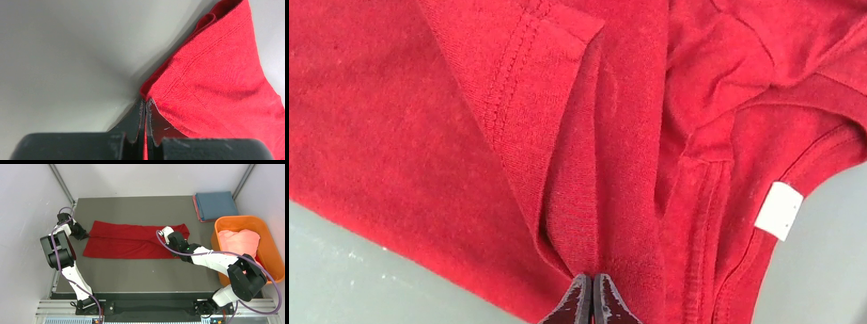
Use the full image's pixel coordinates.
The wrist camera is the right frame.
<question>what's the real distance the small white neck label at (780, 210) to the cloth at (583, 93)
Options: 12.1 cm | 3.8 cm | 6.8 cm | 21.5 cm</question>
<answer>12.1 cm</answer>
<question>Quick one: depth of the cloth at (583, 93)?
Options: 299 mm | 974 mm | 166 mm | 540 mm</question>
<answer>166 mm</answer>
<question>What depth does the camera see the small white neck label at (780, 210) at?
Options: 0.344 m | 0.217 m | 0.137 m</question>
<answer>0.217 m</answer>
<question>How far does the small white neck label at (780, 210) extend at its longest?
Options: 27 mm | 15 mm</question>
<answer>27 mm</answer>
